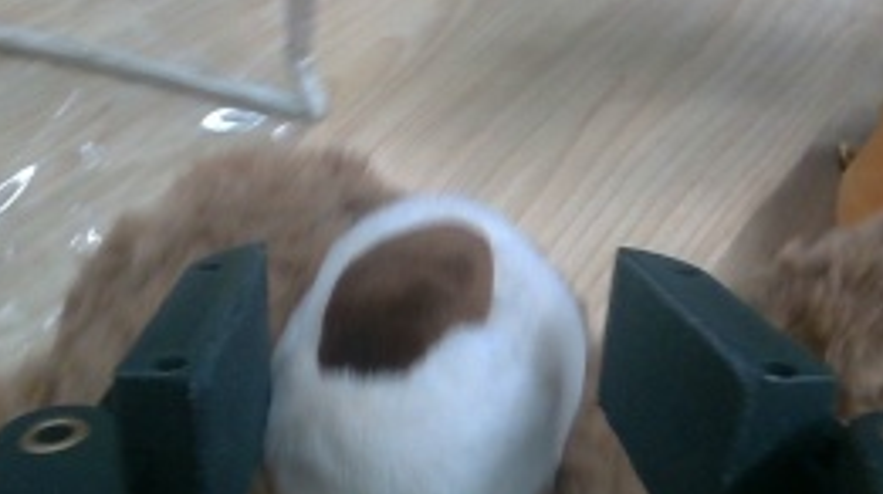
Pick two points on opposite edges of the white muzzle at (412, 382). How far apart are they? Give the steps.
Actual size ≈ 4.5 cm
Edges: (286, 332), (562, 443)
Size in pixels = √((562 - 286)² + (443 - 332)²) = 297 px
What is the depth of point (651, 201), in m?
0.281
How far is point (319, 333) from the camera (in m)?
0.109
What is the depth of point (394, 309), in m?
0.106
